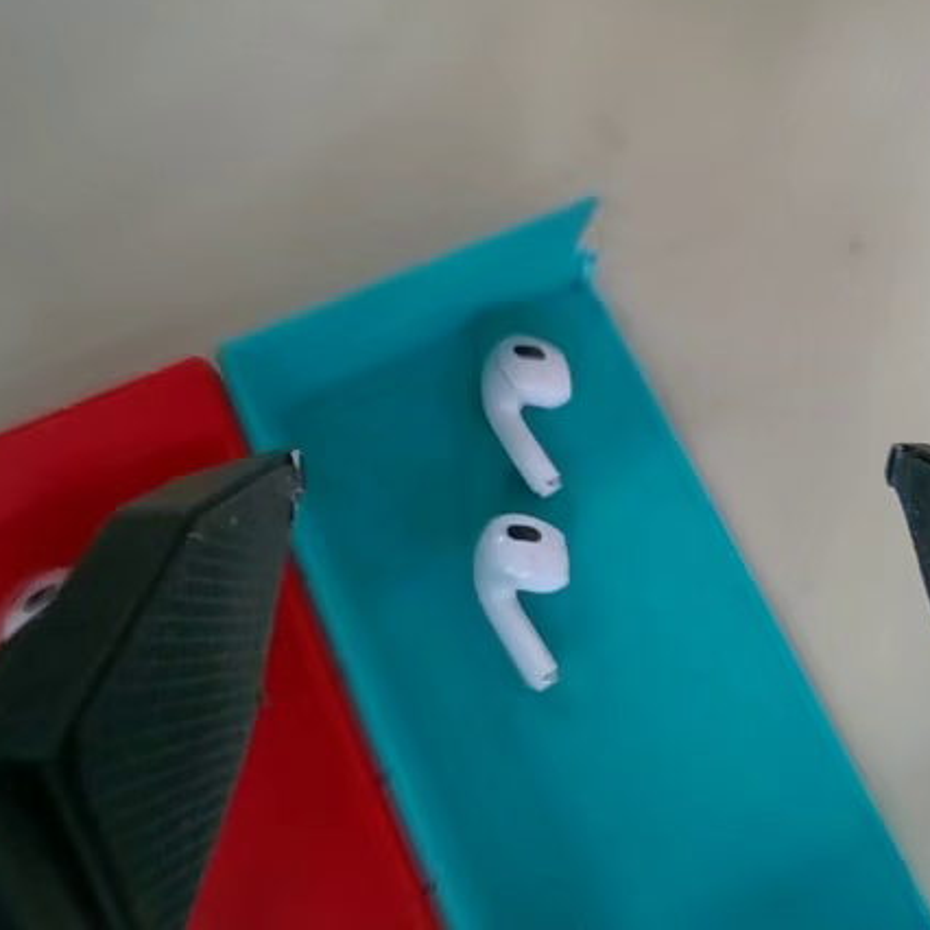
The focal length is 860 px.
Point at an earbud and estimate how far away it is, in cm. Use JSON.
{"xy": [522, 557], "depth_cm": 17.2}
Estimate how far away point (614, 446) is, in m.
0.199
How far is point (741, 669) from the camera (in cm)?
18.3
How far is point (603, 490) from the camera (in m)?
0.195
